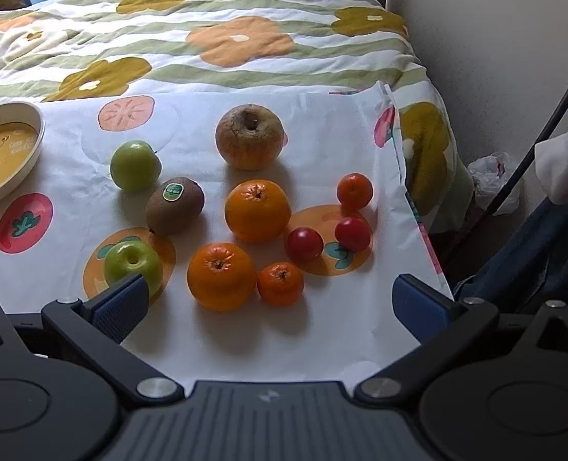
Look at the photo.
<question>What's the distance from my viewpoint to the brownish apple seen at (249,136)?
1) 11.9 cm
2) 21.2 cm
3) 37.6 cm
4) 66.8 cm</question>
<answer>3) 37.6 cm</answer>
<question>Could you estimate how far the kiwi seen at (175,205) is from the camera?
1) 7.8 cm
2) 16.5 cm
3) 34.8 cm
4) 73.2 cm</question>
<answer>3) 34.8 cm</answer>
<question>What depth does the camera see pixel (411,32) at?
1) 70.0 cm
2) 122.2 cm
3) 373.1 cm
4) 213.6 cm</question>
<answer>2) 122.2 cm</answer>
<question>From this vantage point, how far off is the white fruit-print cloth seen at (180,332)?
1) 17.7 cm
2) 31.3 cm</question>
<answer>2) 31.3 cm</answer>
<question>Which lies at the greater depth: pixel (273,7) or pixel (282,277)?
1) pixel (282,277)
2) pixel (273,7)</question>
<answer>2) pixel (273,7)</answer>
<question>What's the camera's distance to pixel (268,51)?
1) 418.3 cm
2) 89.5 cm
3) 904.0 cm
4) 193.5 cm</question>
<answer>2) 89.5 cm</answer>
